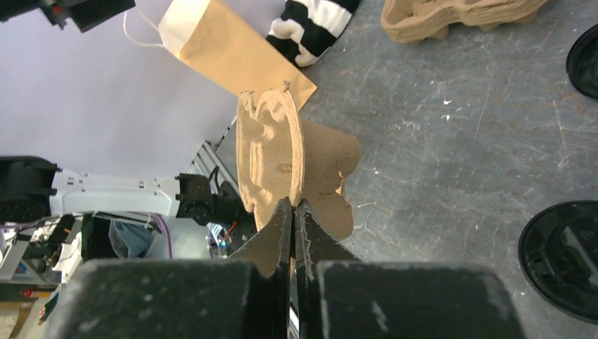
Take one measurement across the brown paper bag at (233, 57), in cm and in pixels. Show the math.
True span ~ 11.5 cm
Opposite edges: (214, 81), (255, 32)
Span in pixels = sqrt((255 - 214)**2 + (81 - 32)**2) = 64 px
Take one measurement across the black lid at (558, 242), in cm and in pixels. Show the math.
True span ~ 7.7 cm
Opposite edges: (558, 205), (558, 307)
Span in pixels = 307 - 205 = 102 px
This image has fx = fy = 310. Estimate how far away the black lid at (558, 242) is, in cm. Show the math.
Depth = focal length * true span / span in pixels = 310 * 7.7 / 102 = 23.4 cm
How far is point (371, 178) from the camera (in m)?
0.485
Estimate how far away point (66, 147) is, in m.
0.736
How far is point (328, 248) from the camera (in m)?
0.085
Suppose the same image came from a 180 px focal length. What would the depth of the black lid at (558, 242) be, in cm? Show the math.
Depth = focal length * true span / span in pixels = 180 * 7.7 / 102 = 13.6 cm
